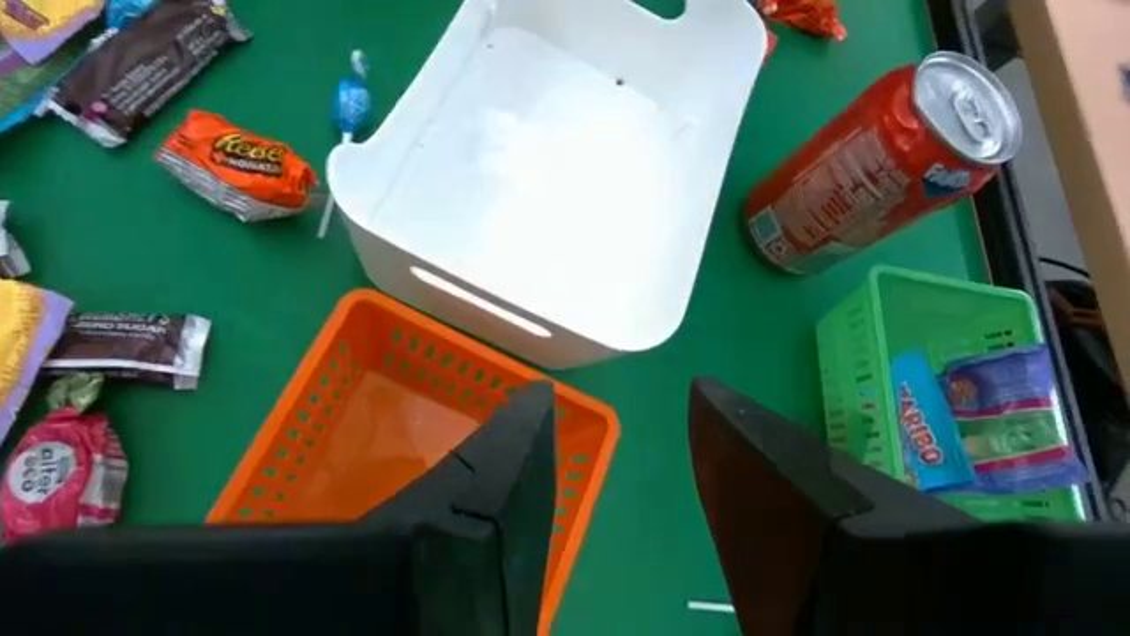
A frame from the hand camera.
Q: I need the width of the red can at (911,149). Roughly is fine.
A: about 6 centimeters
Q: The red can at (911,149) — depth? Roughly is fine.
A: about 24 centimeters
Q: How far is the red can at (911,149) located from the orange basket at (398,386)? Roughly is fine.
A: about 24 centimeters
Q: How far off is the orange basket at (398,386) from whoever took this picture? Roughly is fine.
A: about 25 centimeters
